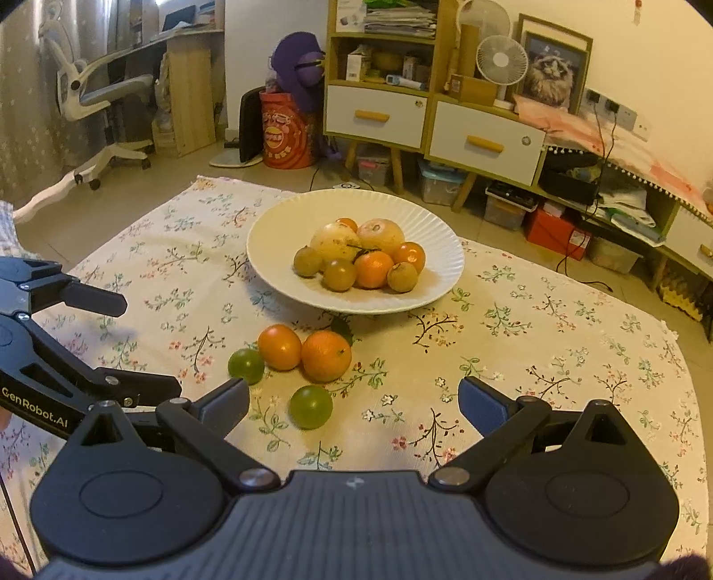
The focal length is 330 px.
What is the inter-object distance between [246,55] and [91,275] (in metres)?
1.566

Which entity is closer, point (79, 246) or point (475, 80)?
point (475, 80)

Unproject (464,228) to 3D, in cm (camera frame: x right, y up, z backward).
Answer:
(37.6, 25.3, -106.0)

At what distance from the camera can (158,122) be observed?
4.585 ft

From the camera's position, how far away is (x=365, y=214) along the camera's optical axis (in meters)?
0.378

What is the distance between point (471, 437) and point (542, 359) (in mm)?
113

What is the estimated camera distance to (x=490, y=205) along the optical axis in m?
1.061

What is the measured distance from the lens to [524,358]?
26.2cm

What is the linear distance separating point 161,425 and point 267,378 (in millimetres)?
174

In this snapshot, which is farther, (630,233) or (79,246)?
(79,246)

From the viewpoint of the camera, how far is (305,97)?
3.626 ft

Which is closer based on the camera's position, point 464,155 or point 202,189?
point 202,189

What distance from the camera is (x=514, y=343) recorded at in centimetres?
27.4

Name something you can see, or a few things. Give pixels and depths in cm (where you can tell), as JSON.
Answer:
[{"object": "office chair", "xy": [98, 94]}, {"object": "white plate", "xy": [446, 272], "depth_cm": 29.4}]

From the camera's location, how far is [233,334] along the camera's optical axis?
270 millimetres

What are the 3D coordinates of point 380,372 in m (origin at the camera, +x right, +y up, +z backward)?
(0.021, -0.052, -0.246)

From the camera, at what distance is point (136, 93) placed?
1222 mm

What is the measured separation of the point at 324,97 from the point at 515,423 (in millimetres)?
1345
